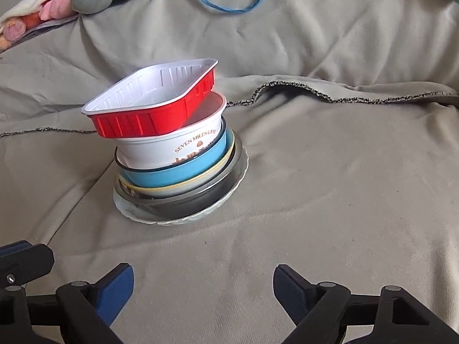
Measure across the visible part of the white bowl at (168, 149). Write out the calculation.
True span ≈ 12.2 cm
Opposite edges: (122, 163), (221, 113)
Span in the image = √((221 - 122)² + (163 - 113)²) = 111 px
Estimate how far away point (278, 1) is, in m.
0.501
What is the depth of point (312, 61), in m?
0.558
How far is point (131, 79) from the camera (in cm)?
35.7
